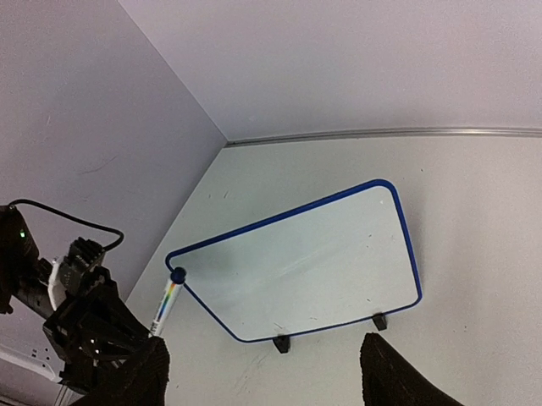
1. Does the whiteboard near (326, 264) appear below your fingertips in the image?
No.
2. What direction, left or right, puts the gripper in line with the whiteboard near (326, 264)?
Right!
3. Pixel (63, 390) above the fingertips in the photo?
No.
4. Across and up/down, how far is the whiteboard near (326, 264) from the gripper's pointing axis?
Right: 72 mm, then down: 128 mm.
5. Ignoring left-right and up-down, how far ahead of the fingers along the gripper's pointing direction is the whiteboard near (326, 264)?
Approx. 210 mm.
